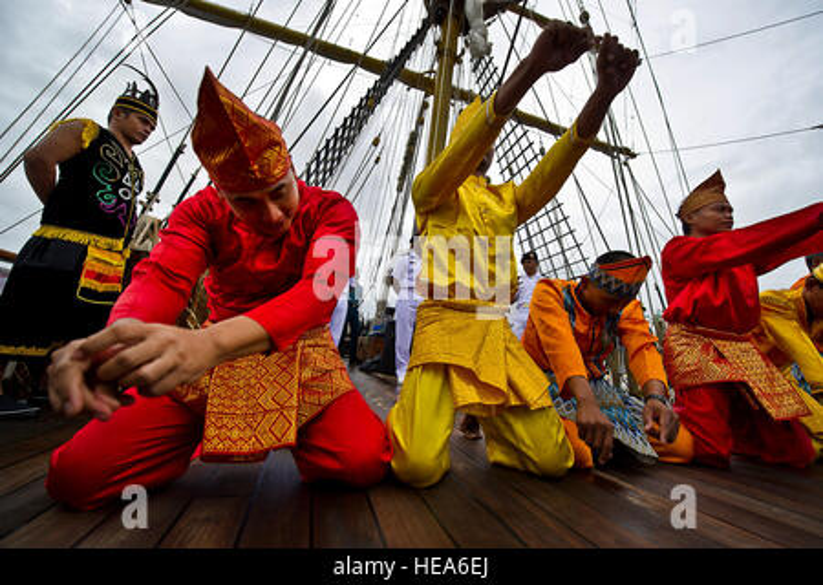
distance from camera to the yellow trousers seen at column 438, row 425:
123.3 cm
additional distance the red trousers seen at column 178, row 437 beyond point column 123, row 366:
46.4 cm
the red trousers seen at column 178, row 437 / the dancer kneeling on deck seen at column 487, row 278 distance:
97.1 cm
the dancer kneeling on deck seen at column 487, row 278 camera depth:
139.1 cm
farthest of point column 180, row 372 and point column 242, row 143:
Point column 242, row 143
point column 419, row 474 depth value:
111.2 cm
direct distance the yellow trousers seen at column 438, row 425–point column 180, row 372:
76.8 cm
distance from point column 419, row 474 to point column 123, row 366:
75.3 cm
